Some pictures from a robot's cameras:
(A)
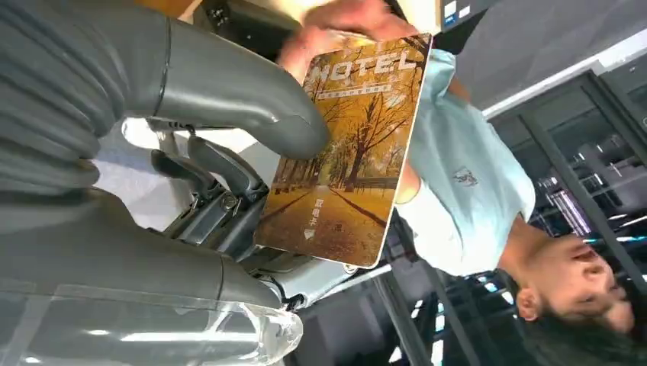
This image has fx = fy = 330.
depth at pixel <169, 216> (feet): 9.0
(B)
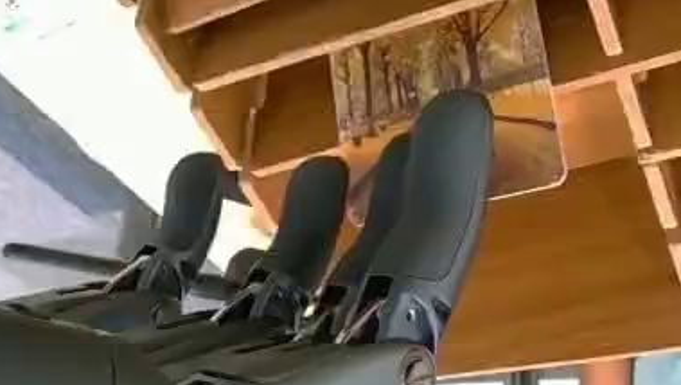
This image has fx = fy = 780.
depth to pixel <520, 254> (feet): 0.8
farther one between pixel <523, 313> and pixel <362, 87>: pixel <523, 313>
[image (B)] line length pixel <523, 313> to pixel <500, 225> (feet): 0.1
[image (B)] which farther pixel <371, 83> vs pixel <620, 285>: pixel <620, 285>
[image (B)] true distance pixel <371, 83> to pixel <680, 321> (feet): 0.4
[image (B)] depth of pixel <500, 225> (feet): 0.8
